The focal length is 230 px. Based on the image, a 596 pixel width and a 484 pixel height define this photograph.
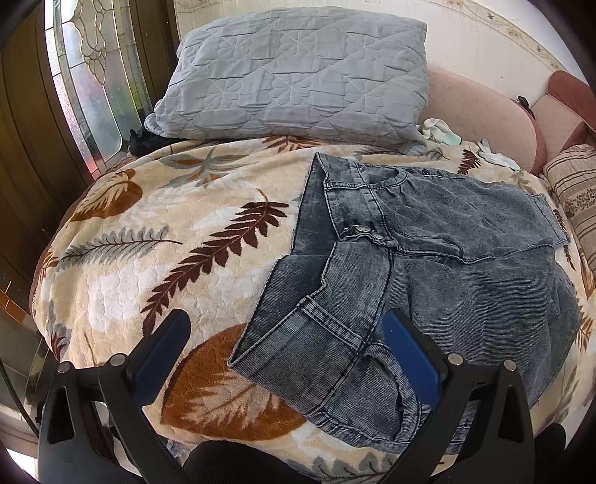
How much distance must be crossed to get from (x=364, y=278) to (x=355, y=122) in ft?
1.014

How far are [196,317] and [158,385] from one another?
0.453ft

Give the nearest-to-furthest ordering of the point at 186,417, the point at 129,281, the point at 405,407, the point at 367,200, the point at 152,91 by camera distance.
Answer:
the point at 405,407
the point at 186,417
the point at 129,281
the point at 367,200
the point at 152,91

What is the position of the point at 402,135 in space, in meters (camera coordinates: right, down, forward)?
(0.222, -0.207, 0.363)

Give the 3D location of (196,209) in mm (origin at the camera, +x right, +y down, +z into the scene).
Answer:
(-126, -47, 300)

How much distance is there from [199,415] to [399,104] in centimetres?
53.4

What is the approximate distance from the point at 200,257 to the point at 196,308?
0.203 ft

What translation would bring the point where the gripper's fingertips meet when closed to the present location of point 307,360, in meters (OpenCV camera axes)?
(0.015, 0.051, 0.022)

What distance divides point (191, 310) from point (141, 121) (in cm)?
81.2

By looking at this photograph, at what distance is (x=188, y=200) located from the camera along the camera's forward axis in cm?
31.5

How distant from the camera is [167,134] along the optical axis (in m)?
0.425

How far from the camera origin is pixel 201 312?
0.200m

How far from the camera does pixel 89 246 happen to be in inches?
10.43

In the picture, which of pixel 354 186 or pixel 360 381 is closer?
pixel 360 381

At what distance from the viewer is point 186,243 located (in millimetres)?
259

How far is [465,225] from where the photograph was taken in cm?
24.6

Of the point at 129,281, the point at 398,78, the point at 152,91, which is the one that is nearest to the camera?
the point at 129,281

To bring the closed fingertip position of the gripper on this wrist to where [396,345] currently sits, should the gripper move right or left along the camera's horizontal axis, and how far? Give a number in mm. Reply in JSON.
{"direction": "right", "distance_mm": 51}

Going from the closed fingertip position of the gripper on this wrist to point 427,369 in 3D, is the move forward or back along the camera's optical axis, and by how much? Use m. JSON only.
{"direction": "back", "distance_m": 0.068}

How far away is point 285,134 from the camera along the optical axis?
41.9cm

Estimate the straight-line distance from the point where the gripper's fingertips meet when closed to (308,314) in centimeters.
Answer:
4.9

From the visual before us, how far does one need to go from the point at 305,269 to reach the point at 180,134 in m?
0.424

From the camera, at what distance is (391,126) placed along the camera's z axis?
0.354 meters

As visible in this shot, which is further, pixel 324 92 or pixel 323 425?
pixel 324 92

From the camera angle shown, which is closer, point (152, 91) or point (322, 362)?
point (322, 362)

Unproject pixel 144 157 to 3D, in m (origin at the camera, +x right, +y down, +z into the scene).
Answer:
(-0.311, -0.188, 0.407)

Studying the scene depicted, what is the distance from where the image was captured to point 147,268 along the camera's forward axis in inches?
9.25
